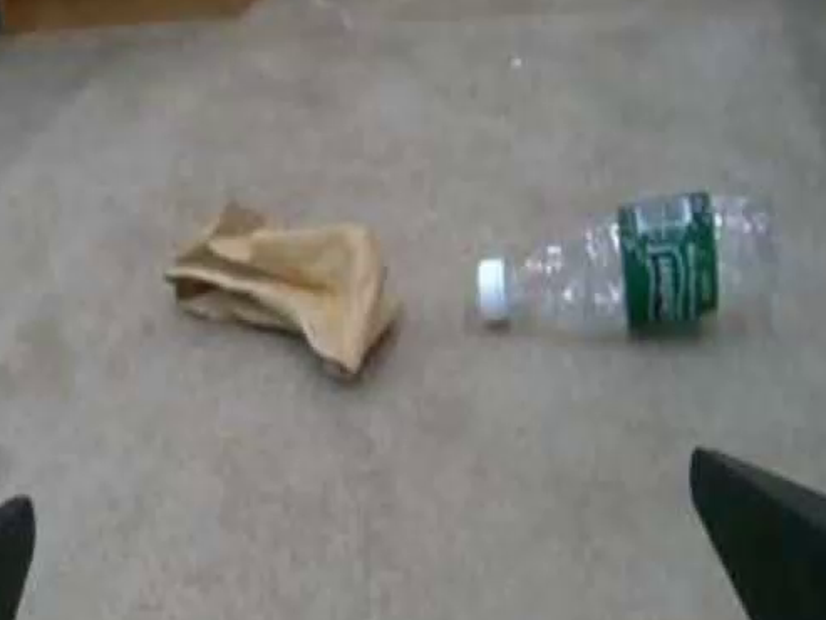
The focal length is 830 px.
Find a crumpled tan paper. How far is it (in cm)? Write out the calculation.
Position in the image: (285, 285)
Edges: (196, 238), (395, 317)
Span in the image = sqrt((395 - 196)**2 + (317 - 238)**2) = 214 px
Actual span ~ 15.5 cm
Distance = focal length * actual span / span in the image = 830 * 15.5 / 214 = 60.1 cm
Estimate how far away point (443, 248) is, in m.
0.648
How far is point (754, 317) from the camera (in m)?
0.533
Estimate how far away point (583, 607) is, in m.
0.401
